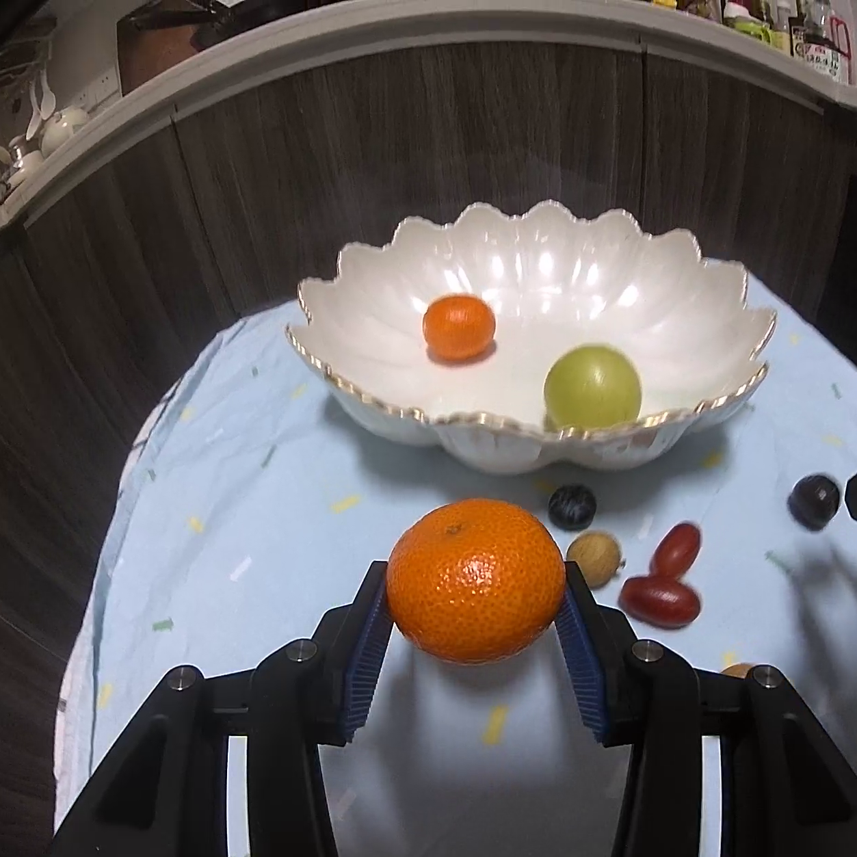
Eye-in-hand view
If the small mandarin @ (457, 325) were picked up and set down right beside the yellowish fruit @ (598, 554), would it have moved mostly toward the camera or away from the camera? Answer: toward the camera
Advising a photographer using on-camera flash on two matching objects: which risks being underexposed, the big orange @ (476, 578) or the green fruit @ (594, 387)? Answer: the green fruit
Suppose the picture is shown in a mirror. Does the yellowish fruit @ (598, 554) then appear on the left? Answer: yes
